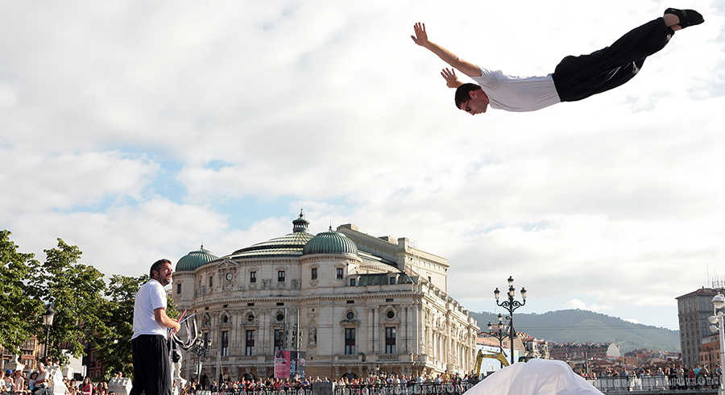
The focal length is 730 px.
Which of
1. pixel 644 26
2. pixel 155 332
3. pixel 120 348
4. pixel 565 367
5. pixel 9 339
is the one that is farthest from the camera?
pixel 120 348

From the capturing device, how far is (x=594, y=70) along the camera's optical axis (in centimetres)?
586

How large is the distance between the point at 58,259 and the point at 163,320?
42936mm

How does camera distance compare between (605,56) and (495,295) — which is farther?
(495,295)

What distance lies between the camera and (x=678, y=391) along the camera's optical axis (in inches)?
1481

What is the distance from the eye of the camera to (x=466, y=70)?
6.02 metres

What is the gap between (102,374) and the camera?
188 feet

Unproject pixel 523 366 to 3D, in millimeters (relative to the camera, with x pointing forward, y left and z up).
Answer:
(4090, -901, -946)

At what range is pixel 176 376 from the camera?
42438 millimetres

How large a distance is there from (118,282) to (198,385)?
36.3 feet

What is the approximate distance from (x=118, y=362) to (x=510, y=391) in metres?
53.1

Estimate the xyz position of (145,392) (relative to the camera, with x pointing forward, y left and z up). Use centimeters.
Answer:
(739, 220, -197)

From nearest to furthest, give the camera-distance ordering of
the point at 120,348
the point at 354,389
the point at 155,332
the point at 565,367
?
1. the point at 565,367
2. the point at 155,332
3. the point at 354,389
4. the point at 120,348

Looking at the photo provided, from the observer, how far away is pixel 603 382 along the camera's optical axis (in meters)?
39.9

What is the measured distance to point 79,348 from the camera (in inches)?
1757

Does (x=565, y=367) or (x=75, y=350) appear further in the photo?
(x=75, y=350)

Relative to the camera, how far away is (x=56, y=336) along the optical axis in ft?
147

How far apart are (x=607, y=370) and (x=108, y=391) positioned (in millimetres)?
34479

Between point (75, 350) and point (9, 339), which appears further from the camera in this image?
point (75, 350)

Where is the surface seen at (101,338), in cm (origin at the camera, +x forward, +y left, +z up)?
(5306, 1895, -1028)

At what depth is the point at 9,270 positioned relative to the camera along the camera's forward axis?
3781 centimetres

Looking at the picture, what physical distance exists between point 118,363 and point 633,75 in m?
52.3

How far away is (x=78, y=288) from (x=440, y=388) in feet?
78.9
